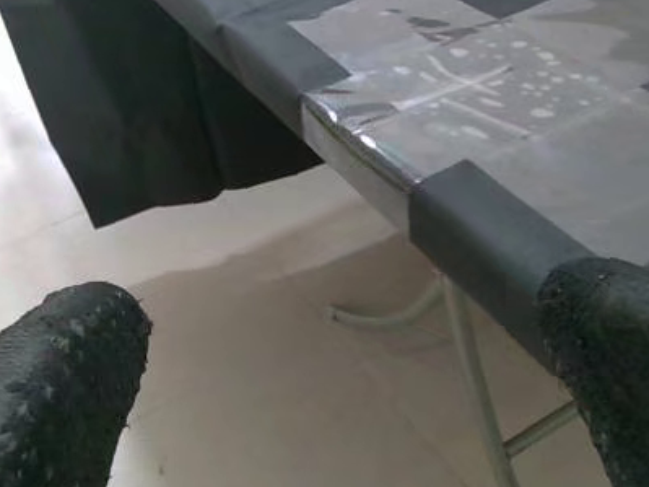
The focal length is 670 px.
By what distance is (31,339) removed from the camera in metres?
0.073

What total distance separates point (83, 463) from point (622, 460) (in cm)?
6.6

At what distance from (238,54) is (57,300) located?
19.1cm

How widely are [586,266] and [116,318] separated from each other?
0.067 metres

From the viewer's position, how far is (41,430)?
0.212 ft

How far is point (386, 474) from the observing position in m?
0.848

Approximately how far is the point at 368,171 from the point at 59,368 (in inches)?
5.37

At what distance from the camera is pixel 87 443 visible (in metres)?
0.075

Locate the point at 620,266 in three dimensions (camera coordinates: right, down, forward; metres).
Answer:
(0.040, 0.003, 0.090)

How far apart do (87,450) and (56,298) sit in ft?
0.066

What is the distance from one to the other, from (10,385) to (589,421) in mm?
74

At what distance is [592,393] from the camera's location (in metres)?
0.088

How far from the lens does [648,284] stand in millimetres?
83

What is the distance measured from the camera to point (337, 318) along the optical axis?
1028 mm

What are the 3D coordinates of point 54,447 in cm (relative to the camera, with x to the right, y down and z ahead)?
(-2.8, 2.1, 6.6)

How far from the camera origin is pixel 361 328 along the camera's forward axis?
1017mm

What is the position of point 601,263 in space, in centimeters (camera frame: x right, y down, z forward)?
(3.9, 0.3, 9.4)

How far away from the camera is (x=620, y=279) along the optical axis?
0.086 meters
